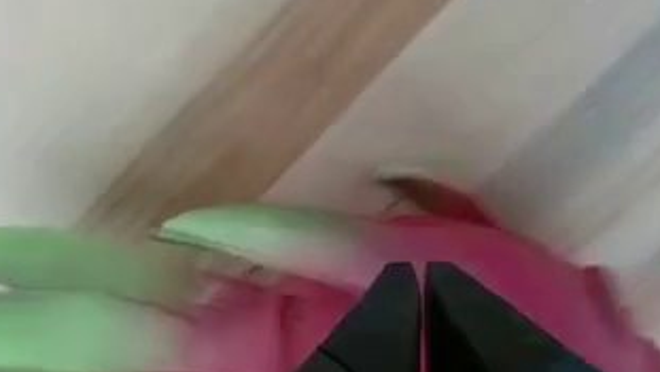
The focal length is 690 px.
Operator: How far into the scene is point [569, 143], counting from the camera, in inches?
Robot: Point [569, 143] is at a depth of 7.5 inches.
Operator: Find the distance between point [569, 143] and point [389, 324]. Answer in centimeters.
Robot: The real-world distance between point [569, 143] and point [389, 324] is approximately 12.9 centimeters.
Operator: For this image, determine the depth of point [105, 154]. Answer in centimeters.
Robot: From where the picture was taken, point [105, 154] is about 19.5 centimeters away.
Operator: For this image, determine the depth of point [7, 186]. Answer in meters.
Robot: Looking through the camera, point [7, 186] is about 0.200 meters away.
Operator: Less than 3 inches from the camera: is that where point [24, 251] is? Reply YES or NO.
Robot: NO
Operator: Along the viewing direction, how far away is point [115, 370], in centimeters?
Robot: Looking through the camera, point [115, 370] is about 15.3 centimeters away.
